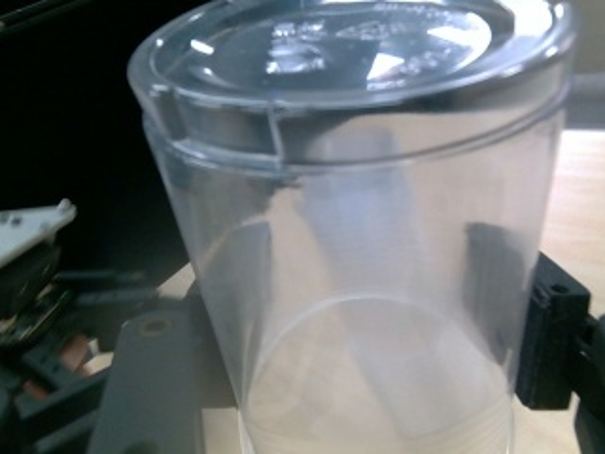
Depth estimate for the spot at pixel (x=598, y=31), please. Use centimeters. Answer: Looks like 136.6 centimeters.
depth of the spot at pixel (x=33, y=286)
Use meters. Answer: 0.244 meters or so.
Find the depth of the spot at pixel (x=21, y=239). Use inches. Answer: Looks like 9.2 inches.
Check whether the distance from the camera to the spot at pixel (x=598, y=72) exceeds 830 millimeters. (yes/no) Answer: Yes
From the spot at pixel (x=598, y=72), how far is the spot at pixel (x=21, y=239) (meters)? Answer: They're about 1.877 meters apart.
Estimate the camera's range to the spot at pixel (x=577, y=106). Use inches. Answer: It's 64.1 inches away.
